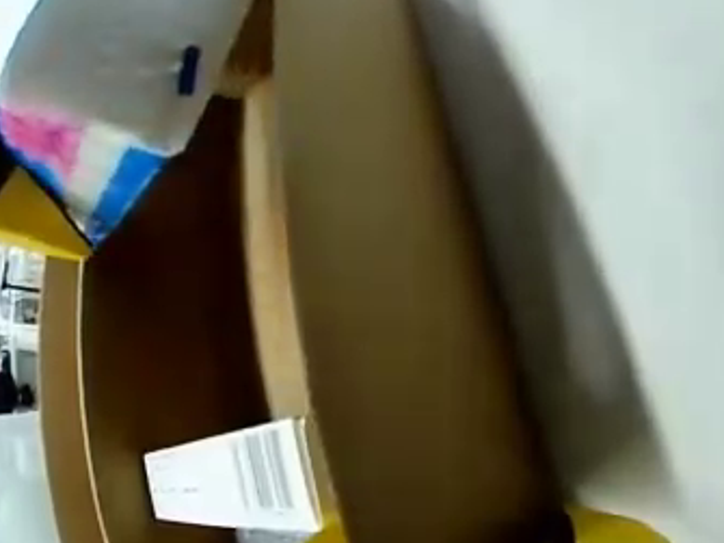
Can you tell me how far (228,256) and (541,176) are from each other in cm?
18.3

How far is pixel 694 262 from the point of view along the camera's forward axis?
0.103 metres

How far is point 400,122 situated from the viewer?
13.2 centimetres

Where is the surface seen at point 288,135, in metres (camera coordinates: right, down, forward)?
(-0.016, -0.028, 0.091)

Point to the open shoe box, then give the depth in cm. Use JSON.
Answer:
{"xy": [163, 351], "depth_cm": 20.4}

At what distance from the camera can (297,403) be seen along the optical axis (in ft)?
0.656

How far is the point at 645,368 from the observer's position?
0.108m

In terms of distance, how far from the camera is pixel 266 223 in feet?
0.823

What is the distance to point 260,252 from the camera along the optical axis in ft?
0.810

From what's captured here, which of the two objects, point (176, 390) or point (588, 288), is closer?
point (588, 288)

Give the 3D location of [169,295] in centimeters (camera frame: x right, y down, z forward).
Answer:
(-9.9, 1.0, 21.8)

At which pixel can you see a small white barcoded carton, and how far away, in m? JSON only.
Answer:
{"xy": [232, 477], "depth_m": 0.121}

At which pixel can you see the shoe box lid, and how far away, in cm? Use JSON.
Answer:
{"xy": [396, 286], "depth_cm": 9.9}

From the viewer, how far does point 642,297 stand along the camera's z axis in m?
0.112

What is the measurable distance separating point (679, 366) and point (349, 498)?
97 millimetres

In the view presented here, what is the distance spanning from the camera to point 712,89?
0.104 metres

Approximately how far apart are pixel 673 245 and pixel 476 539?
97 mm

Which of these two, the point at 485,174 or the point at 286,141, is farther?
the point at 485,174

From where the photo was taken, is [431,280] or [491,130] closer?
[431,280]

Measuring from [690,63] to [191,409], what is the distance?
0.247 meters
